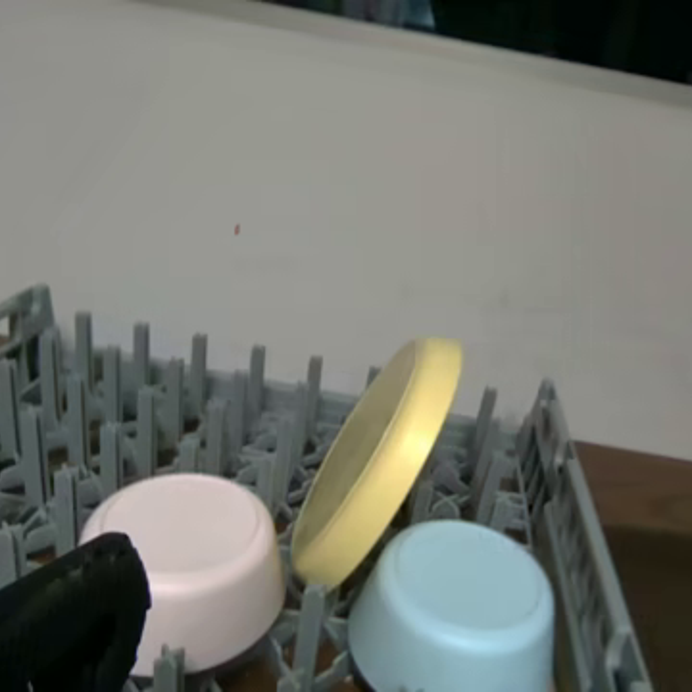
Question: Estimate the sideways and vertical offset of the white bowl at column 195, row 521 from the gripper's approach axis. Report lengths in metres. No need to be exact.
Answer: To center the white bowl at column 195, row 521 on the tool axis, the gripper moves 0.12 m left and 0.16 m down.

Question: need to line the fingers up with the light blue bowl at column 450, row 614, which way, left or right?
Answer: Easy: right.

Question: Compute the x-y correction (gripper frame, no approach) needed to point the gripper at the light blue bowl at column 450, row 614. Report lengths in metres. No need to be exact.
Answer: Move the gripper 0.02 m right and 0.18 m down.

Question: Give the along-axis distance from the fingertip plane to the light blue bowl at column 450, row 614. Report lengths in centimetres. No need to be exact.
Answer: Estimated 15 cm.

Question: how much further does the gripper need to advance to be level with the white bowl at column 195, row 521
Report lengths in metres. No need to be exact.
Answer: That'd be 0.19 m.

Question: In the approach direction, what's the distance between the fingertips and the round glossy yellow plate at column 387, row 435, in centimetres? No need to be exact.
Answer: 21 cm or so.

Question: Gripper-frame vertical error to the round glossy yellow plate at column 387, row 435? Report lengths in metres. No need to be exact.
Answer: Move 0.12 m down.

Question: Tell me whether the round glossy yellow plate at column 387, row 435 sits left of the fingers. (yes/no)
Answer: yes

